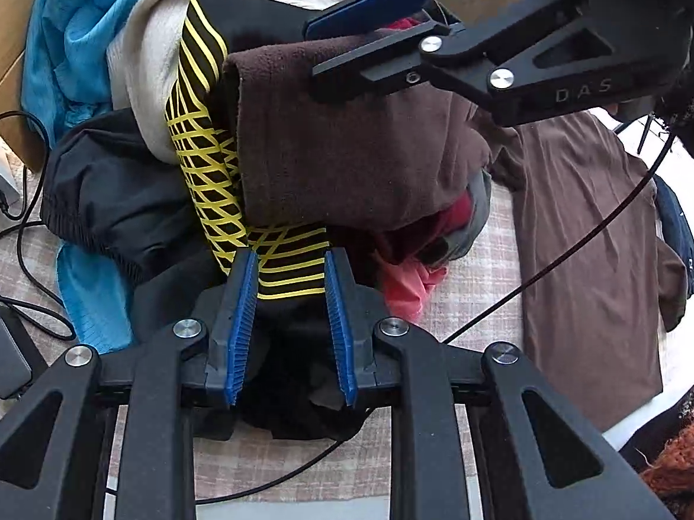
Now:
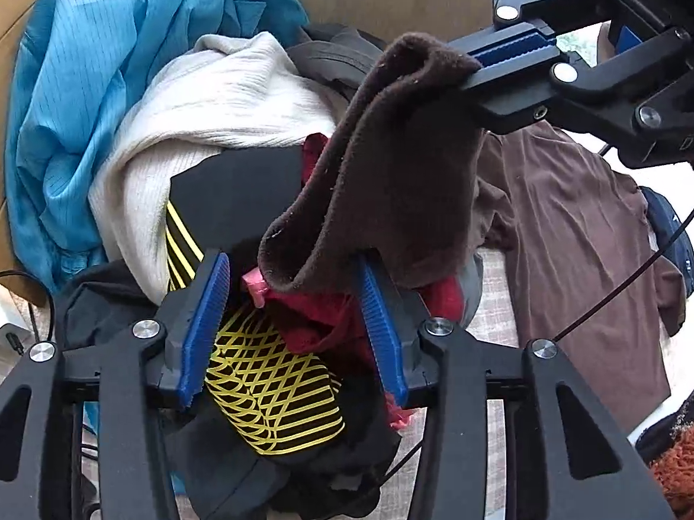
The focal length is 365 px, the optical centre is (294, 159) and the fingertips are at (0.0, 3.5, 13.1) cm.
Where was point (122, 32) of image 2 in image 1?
out of view
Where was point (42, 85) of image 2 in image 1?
out of view
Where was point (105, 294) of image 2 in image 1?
[105, 145]
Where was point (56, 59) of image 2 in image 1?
out of view
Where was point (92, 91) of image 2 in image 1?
out of view
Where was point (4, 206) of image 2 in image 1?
[21, 54]
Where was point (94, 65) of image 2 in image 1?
out of view
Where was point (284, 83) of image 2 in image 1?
out of view
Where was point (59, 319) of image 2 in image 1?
[50, 166]
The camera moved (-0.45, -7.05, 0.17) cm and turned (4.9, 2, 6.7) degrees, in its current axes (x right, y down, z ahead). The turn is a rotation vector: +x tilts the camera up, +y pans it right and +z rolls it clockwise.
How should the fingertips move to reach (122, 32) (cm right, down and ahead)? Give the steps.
Match in image 1: out of view, so can't triangulate
Estimated depth ≈ 22.7 cm
Right of the camera ≈ -12.2 cm
Down from the camera ≈ -9.0 cm
From the fingertips = (right, down, depth) - fingertips = (-12.2, -9.0, 22.7) - (0.0, 3.5, 13.1) = (-12.2, -12.5, 9.6) cm
Between the fingers? no
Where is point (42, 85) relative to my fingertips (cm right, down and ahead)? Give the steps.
Match in image 1: out of view, so can't triangulate
Estimated depth ≈ 18.1 cm
Right of the camera ≈ -15.5 cm
Down from the camera ≈ -4.6 cm
From the fingertips = (right, down, depth) - fingertips = (-15.5, -4.6, 18.1) - (0.0, 3.5, 13.1) = (-15.5, -8.1, 5.0) cm
Between the fingers? no
